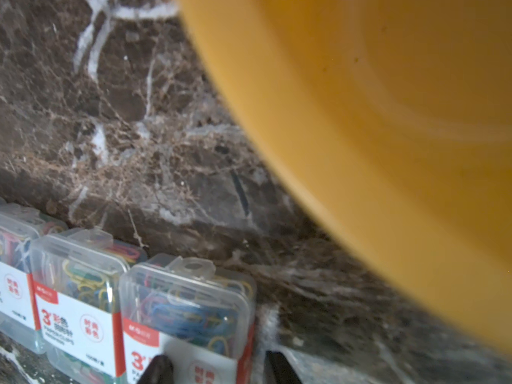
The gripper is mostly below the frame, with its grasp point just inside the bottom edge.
**Question:** How should I move, left or right, to get my gripper in line with the end case @ (191,322)?
**Answer:** Left

**Question:** Does pointing the jaws straight at the end case @ (191,322) require an upward or a downward shift in the gripper camera image?
**Answer:** Up

**Question:** Give me the depth of the end case @ (191,322). Measure in inches.
**Answer:** 4 inches

